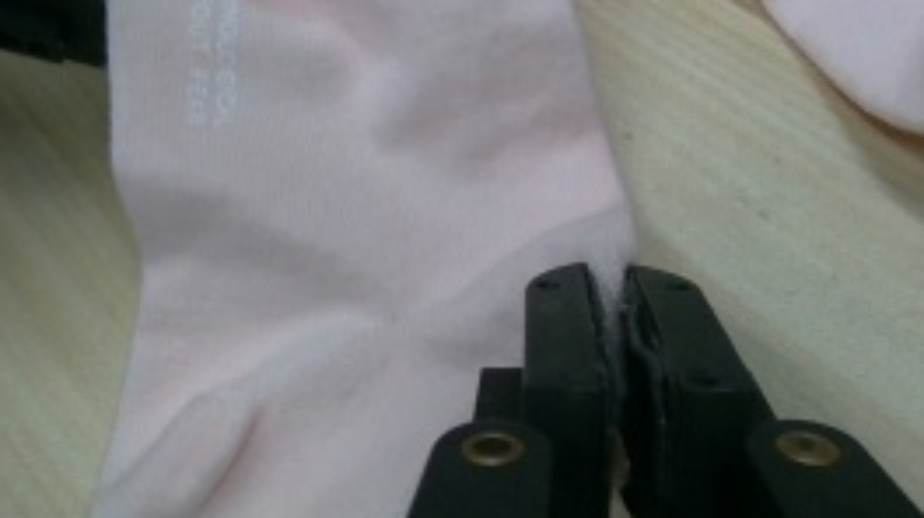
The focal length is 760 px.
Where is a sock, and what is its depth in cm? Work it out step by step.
Pixel: (365, 169)
Endpoints: (134, 224), (628, 224)
Span in the image = 628 − 134 = 494 px
Real span ≈ 6.5 cm
Distance = focal length × real span / span in the image = 760 × 6.5 / 494 = 10.0 cm
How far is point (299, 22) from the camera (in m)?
0.11
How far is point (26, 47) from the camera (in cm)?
12.5
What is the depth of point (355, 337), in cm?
10.2
